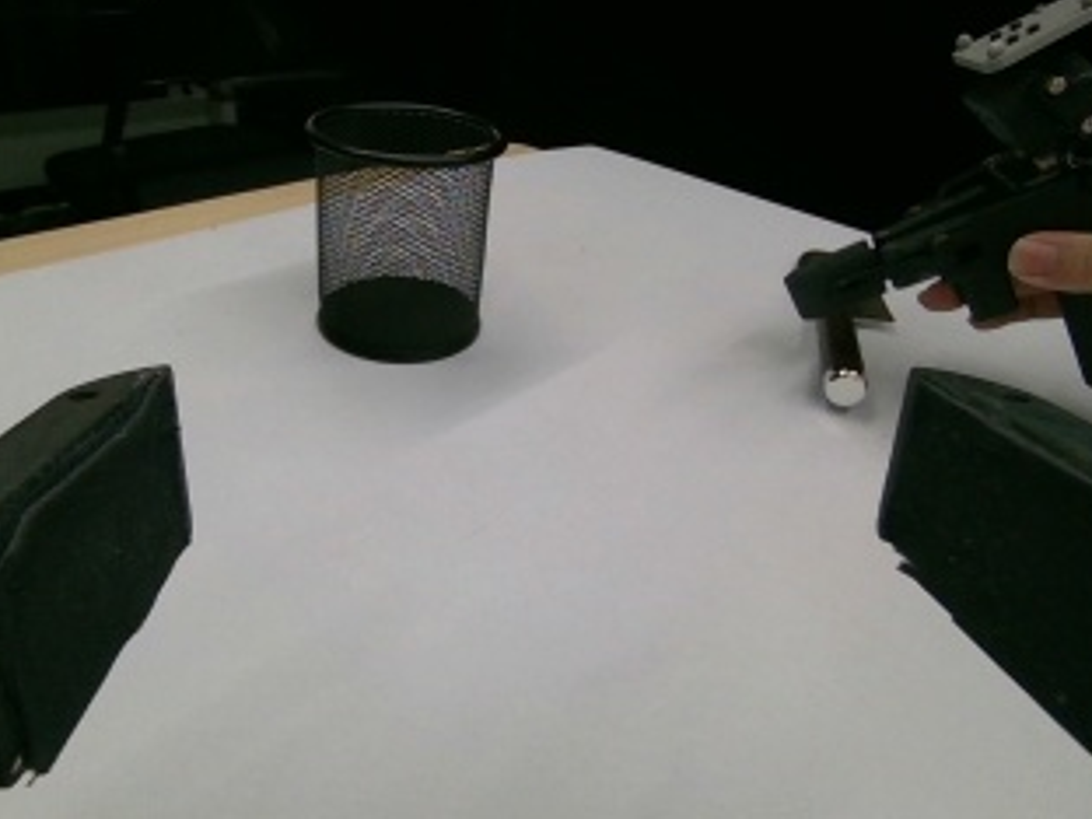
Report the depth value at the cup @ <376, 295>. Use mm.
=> ~342 millimetres.
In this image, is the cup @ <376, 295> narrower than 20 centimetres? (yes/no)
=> Yes.
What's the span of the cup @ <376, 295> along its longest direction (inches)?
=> ~5.1 inches.
